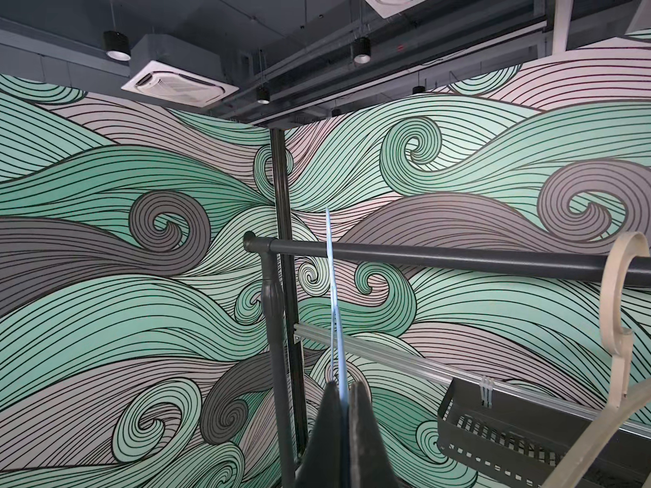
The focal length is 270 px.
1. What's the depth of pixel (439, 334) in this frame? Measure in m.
about 0.592 m
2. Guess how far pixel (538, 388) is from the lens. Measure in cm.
about 48.9 cm
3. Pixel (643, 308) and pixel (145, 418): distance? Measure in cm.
about 89.4 cm
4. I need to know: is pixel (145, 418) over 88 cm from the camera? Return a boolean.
false
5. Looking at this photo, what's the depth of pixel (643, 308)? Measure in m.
about 0.386 m
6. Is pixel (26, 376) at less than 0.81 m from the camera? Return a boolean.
true
